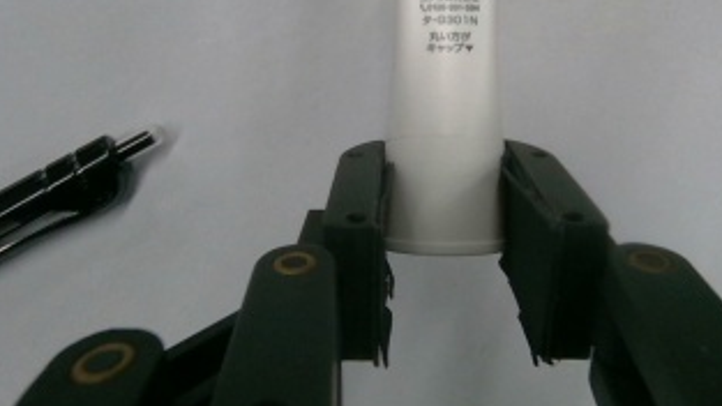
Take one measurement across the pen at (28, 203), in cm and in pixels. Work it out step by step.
Physical span ~ 1.3 cm
Opposite edges: (18, 183), (43, 232)
Span in the image = sqrt((43 - 18)**2 + (232 - 183)**2) = 55 px
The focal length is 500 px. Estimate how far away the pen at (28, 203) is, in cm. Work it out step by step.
Depth = focal length * physical span / span in the image = 500 * 1.3 / 55 = 11.8 cm
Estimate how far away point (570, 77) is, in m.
0.149
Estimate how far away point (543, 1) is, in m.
0.151
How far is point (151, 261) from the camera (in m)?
0.129
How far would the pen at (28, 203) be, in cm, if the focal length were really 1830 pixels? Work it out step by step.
Depth = focal length * physical span / span in the image = 1830 * 1.3 / 55 = 43.3 cm
